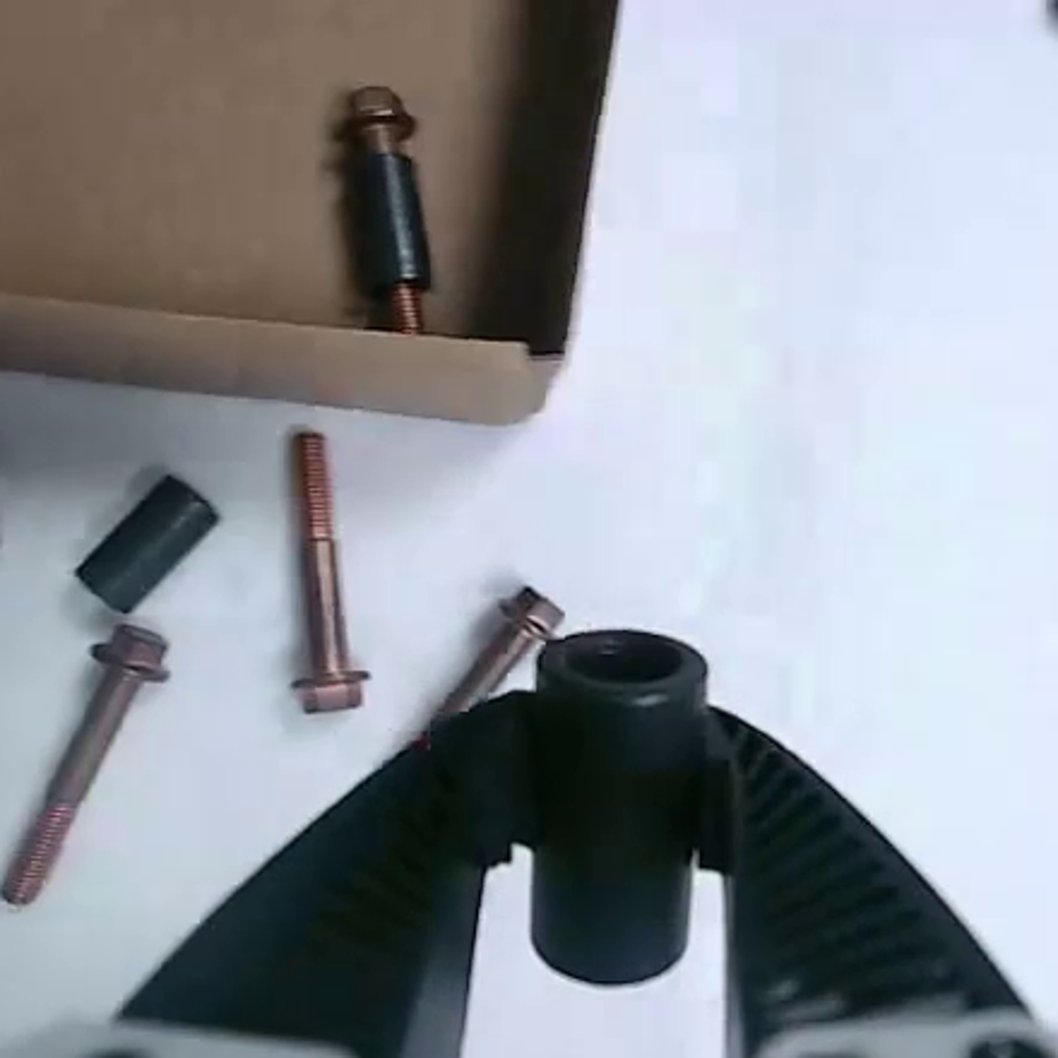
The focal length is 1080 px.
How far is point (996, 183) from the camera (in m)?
0.312
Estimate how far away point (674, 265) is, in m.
0.301
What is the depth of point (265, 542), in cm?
28.5
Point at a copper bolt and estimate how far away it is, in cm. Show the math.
Location: (133, 650)
Endpoints: (4, 875), (148, 633)
Size in pixels = sqrt((148 - 4)^2 + (875 - 633)^2) = 282 px
Actual size: about 7.2 cm
Distance from the camera = focal length * actual size / size in pixels = 1080 * 7.2 / 282 = 27.6 cm
